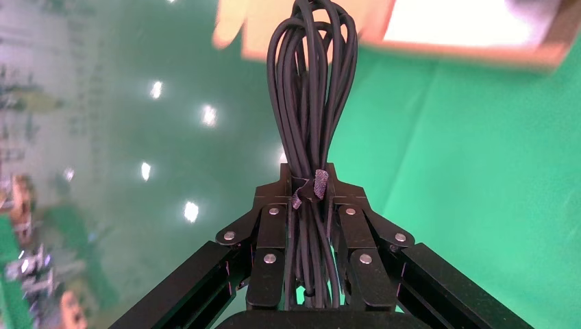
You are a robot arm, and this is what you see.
Give the depth of the spot at (360, 244) relative to the camera. Measure in cm. Digits only.
Answer: 10.2
Depth check: is the spot at (503, 86) in front of the spot at (266, 240) from the camera's point of view? Answer yes or no.
Answer: no
What's the straight distance from the spot at (266, 240) over to the spot at (535, 48)? Measure in cm. Digits only.
Answer: 30.6
Can you tell me whether the spot at (453, 107) or the spot at (535, 48) is closer to the camera?
Answer: spot at (535, 48)
Measure the straight-line distance from the spot at (451, 185) to the spot at (453, 107). Measure in cm. Digits only.
Answer: 8.3
Which one is less deep in the scene, the spot at (451, 185) or the spot at (567, 81)?
Answer: spot at (567, 81)
Distance between the spot at (360, 244) and the spot at (503, 86) please
Measure in cm. Digits only.
Answer: 27.8
